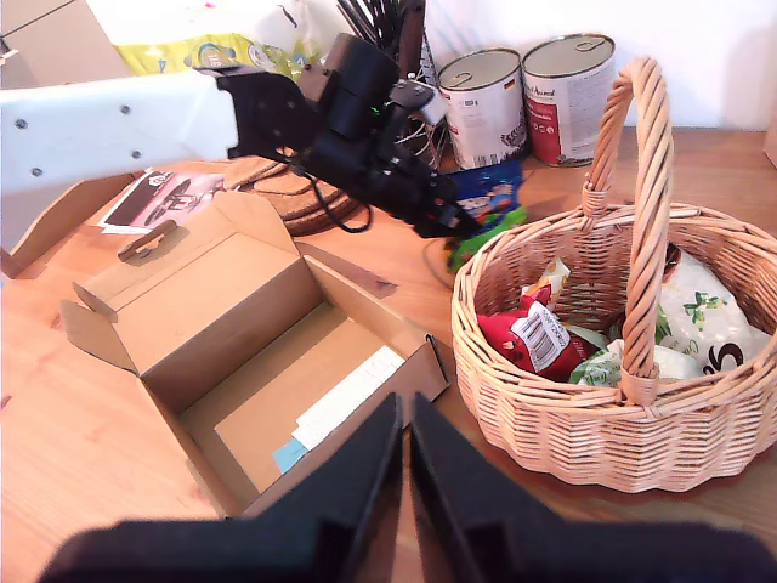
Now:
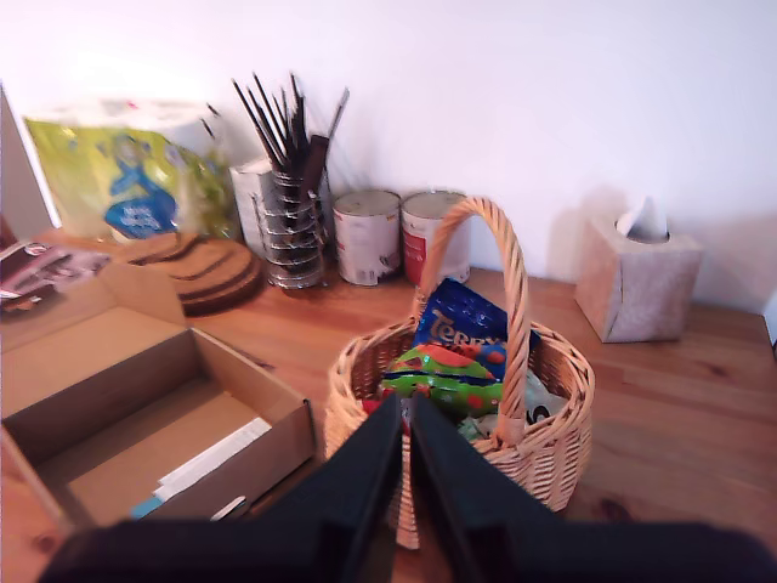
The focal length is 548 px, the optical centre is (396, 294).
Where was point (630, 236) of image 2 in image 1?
out of view
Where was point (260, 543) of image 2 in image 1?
on the gripper
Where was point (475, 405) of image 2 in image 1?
hidden
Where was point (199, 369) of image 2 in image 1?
[320, 296]
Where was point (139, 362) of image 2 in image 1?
[258, 299]
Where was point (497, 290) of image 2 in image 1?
hidden
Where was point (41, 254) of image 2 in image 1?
[162, 183]
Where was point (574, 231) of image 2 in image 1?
[762, 60]
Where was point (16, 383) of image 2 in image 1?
[153, 329]
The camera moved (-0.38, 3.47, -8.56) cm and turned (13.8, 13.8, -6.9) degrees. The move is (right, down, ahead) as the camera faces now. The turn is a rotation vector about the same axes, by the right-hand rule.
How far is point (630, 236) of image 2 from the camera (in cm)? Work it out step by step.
Match in image 1: out of view, so can't triangulate
Depth by eye ≈ 65.1 cm
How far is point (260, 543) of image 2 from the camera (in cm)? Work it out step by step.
Match in image 1: it moves with the camera, so can't triangulate
Depth by eye ≈ 5.4 cm
